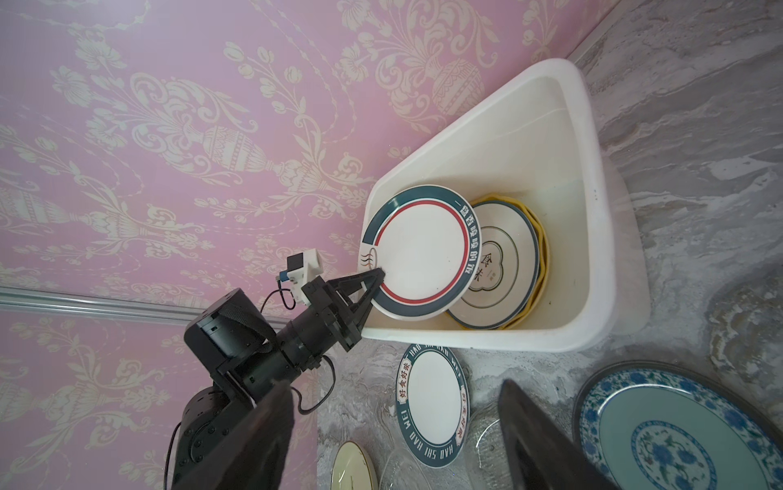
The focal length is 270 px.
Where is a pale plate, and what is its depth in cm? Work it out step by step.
Location: (422, 233)
Endpoints: (397, 194), (444, 310)
Size in the image = sqrt((444 - 397)^2 + (310 - 194)^2) = 125 px
Actual size ≈ 17.9 cm
Distance = focal length * actual size / size in the image = 270 * 17.9 / 125 = 38.7 cm
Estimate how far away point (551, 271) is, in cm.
36.9
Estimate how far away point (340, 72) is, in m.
0.406
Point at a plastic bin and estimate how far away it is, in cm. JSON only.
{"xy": [520, 148], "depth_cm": 32.3}
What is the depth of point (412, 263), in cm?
38.4
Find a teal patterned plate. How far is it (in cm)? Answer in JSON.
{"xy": [667, 433], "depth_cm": 24.9}
